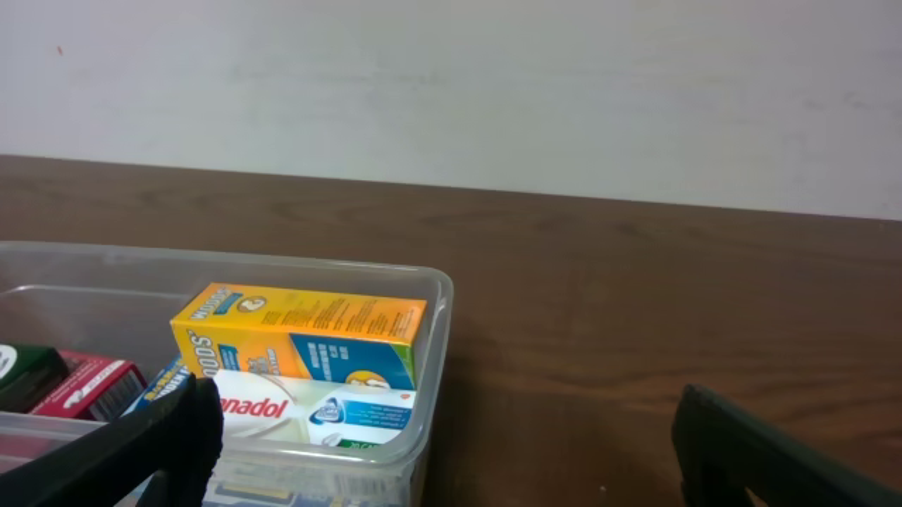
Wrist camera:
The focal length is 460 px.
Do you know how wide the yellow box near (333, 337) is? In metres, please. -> 0.049 m
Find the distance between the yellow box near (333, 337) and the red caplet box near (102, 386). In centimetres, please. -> 13.9 cm
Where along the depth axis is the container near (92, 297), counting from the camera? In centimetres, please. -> 31.1 cm
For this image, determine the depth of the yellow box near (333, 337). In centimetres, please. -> 23.7 cm
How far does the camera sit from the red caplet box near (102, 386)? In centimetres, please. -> 25.4 cm
